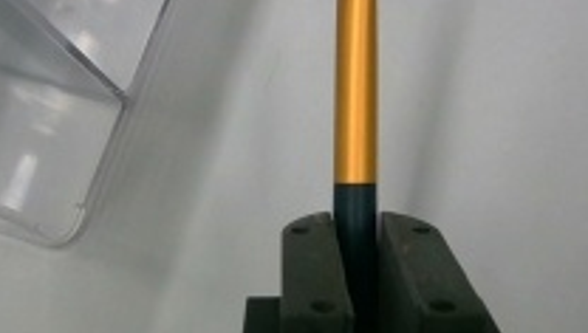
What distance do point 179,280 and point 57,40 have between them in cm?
6.2

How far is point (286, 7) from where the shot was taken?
169mm

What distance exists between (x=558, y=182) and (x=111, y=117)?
114 mm

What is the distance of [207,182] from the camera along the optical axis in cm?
15.8

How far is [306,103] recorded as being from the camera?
16.0 cm

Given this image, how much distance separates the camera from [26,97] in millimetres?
172

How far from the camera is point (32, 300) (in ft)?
0.509

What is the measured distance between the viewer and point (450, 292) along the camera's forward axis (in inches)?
3.00

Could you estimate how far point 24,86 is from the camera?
0.173 meters

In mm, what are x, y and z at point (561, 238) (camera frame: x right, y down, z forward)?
(63, 17, 141)

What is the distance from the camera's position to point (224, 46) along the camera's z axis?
169 mm

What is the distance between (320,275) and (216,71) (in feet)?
0.318

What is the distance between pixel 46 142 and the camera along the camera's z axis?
0.167 metres

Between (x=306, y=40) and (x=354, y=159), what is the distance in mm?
81

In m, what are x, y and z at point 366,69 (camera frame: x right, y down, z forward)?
(0.011, -0.014, 0.091)

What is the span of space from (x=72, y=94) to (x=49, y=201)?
0.030m

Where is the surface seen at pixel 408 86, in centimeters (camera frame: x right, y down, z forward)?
(2.9, -2.0, 15.8)
